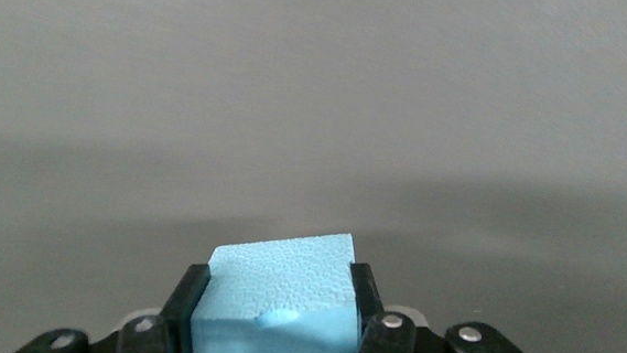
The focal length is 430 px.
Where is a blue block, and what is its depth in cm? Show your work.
Location: (276, 328)
Edge pixels: (191, 325), (358, 317)
Apparent span = sqrt((358 - 191)**2 + (325 - 317)**2) = 167 px
Physical span ~ 4.9 cm
Depth = focal length * physical span / apparent span = 430 * 4.9 / 167 = 12.6 cm
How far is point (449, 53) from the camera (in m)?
0.259
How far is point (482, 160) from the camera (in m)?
0.269
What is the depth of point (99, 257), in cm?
28.8
